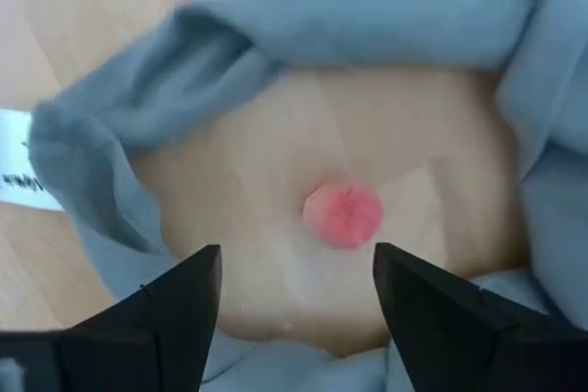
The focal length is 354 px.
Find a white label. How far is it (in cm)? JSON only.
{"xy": [5, 174], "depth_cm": 13.4}
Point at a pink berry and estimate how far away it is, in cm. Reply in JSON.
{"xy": [343, 214], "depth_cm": 14.0}
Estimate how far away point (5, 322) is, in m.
0.150
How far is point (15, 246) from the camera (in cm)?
14.3
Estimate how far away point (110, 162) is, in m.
0.125
